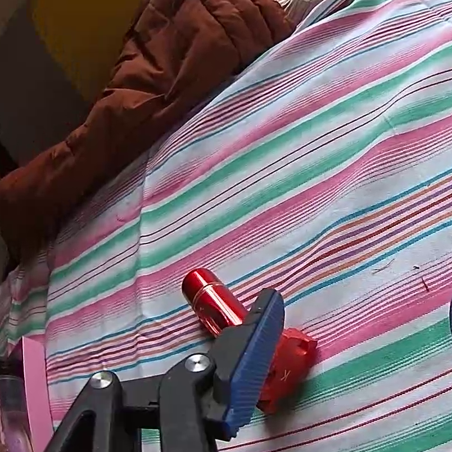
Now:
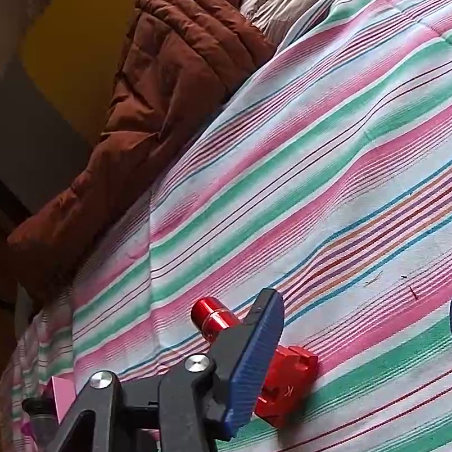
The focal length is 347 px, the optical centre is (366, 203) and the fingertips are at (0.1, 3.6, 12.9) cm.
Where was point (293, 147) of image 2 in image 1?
[308, 125]
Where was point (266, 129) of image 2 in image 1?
[280, 104]
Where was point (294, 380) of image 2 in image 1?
[292, 364]
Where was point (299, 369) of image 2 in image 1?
[297, 354]
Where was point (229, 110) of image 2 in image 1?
[242, 81]
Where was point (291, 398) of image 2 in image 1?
[286, 383]
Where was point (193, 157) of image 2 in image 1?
[199, 124]
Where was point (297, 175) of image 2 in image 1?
[310, 153]
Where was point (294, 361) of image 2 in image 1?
[293, 345]
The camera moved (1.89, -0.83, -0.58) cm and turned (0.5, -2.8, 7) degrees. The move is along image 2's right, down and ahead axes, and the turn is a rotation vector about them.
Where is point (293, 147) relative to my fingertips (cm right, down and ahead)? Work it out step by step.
Same point in image 1: (308, 125)
Lens distortion: small
Corrected for the turn = (308, 125) rotated by (-0.5, 2.8, -7) degrees = (317, 135)
Shift in x = 317 - 293 = 24 px
Pixels from centre = 317 - 366 = -49 px
Depth = (focal length * move right - pixels from centre * move ahead) / shift = (347 * 1.89 - (-49) * (-0.58)) / 24 = (655.83 - 28.42) / 24 = 627.41 / 24 = 26.1 cm
Right of the camera ≈ -5.7 cm
Down from the camera ≈ -4.3 cm
Offset = (right, down, depth) - fingertips = (-5.7, -4.3, 26.1) - (0.1, 3.6, 12.9) = (-5.8, -7.9, 13.2) cm
Would the fingertips close on that exact spot? no
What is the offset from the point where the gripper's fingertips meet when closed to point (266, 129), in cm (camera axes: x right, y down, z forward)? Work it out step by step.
Same point in image 1: (280, 104)
Lens distortion: small
Corrected for the turn = (280, 104) rotated by (-0.5, 2.8, -7) degrees = (287, 118)
Shift in x = 287 - 266 = 21 px
Pixels from centre = 287 - 366 = -79 px
Depth = (focal length * move right - pixels from centre * move ahead) / shift = (347 * 1.89 - (-79) * (-0.58)) / 21 = (655.83 - 45.82) / 21 = 610.01 / 21 = 29.0 cm
Right of the camera ≈ -8.8 cm
Down from the camera ≈ -6.4 cm
Offset = (right, down, depth) - fingertips = (-8.8, -6.4, 29.0) - (0.1, 3.6, 12.9) = (-8.9, -10.0, 16.1) cm
Would the fingertips close on that exact spot? no
